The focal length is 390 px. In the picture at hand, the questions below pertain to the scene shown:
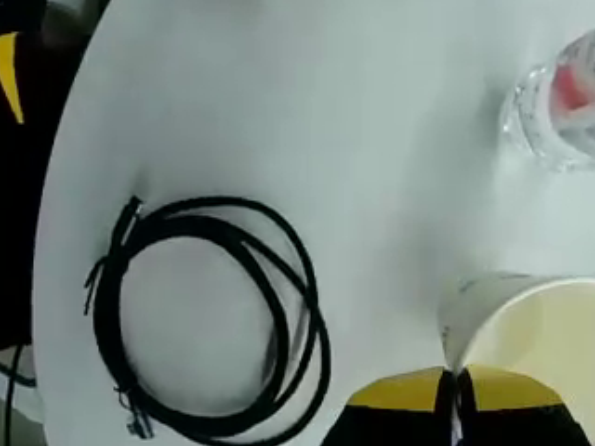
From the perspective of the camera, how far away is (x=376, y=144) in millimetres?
197

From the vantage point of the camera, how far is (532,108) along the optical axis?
0.142m

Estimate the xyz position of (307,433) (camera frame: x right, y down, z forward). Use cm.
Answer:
(-0.4, 12.2, 21.0)

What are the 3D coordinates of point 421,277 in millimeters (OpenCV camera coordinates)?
(64, 29, 199)

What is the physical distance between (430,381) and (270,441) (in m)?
0.152

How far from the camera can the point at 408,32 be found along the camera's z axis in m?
0.192

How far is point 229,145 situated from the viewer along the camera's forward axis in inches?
8.07

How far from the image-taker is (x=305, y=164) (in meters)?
0.201

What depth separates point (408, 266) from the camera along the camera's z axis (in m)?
0.199

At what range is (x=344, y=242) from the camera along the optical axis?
202 mm

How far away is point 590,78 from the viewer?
0.098 m

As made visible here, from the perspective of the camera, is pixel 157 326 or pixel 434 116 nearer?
pixel 434 116

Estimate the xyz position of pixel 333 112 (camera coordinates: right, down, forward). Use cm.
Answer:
(1.7, -5.7, 19.9)

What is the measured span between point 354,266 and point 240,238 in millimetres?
60

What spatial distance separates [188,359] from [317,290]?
9.0cm

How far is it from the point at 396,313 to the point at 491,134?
11.0cm

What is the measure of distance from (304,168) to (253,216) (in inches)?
1.42

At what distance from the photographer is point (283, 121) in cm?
20.1

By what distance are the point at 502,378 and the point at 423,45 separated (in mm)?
174
